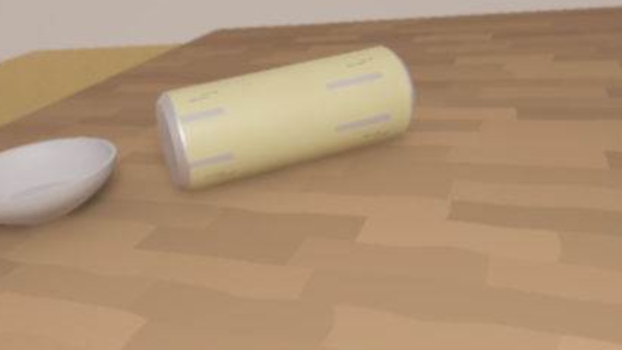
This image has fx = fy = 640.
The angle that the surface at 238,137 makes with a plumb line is 8°.
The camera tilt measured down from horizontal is 23°.
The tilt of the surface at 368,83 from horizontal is 56°.
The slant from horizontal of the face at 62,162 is 44°.
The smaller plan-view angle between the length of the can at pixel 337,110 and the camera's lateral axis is 24°.
